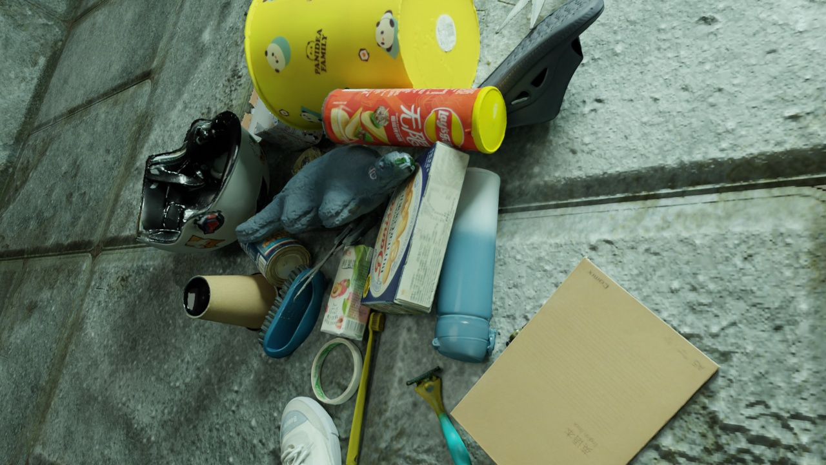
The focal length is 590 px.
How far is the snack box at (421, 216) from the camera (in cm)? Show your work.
Opposite edges: (437, 141), (394, 313)
True span across the view ≈ 21.0 cm
Span in pixels = sqrt((437 - 394)^2 + (313 - 141)^2) = 177 px
Depth = focal length * true span / span in pixels = 590 * 21.0 / 177 = 70.0 cm
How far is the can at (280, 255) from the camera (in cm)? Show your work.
Opposite edges: (244, 243), (279, 288)
True span across the view ≈ 8.8 cm
Span in pixels = sqrt((279 - 244)^2 + (288 - 243)^2) = 57 px
Depth = focal length * true span / span in pixels = 590 * 8.8 / 57 = 91.1 cm
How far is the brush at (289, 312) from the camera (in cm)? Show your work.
Opposite edges: (318, 271), (273, 358)
True span across the view ≈ 14.0 cm
Span in pixels = sqrt((318 - 273)^2 + (358 - 271)^2) = 98 px
Depth = focal length * true span / span in pixels = 590 * 14.0 / 98 = 84.3 cm
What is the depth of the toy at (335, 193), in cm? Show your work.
Opposite edges: (238, 240), (408, 154)
True span across the view ≈ 25.9 cm
Span in pixels = sqrt((408 - 238)^2 + (240 - 154)^2) = 191 px
Depth = focal length * true span / span in pixels = 590 * 25.9 / 191 = 80.0 cm
